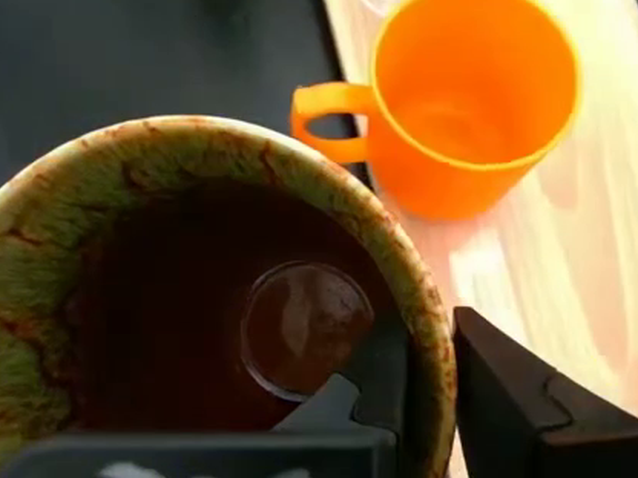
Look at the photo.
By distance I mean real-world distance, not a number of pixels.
<question>How much distance lies between point x=336, y=121 and point x=624, y=91, point to point?</question>
<answer>The real-world distance between point x=336, y=121 and point x=624, y=91 is approximately 178 mm.</answer>
<question>Am I right that point x=336, y=121 is closer to the camera than point x=244, y=366, or not?</question>
<answer>no</answer>
<question>Estimate the distance from the camera to point x=8, y=13.</question>
<answer>Point x=8, y=13 is at a depth of 356 mm.</answer>
<question>Of point x=180, y=69 and point x=605, y=118, which has the smaller depth?</question>
<answer>Looking at point x=180, y=69 and point x=605, y=118, what sits nearer the lens is point x=605, y=118.</answer>
<question>Depth estimate for point x=65, y=42, please.</question>
<answer>From the viewpoint of this photo, point x=65, y=42 is 349 mm away.</answer>
<question>Distance of point x=624, y=91 from the lens?</question>
<answer>The range from the camera to point x=624, y=91 is 284 mm.</answer>
<question>Can you measure point x=180, y=69 to point x=8, y=13?</question>
<answer>The distance separating point x=180, y=69 and point x=8, y=13 is roughly 122 mm.</answer>
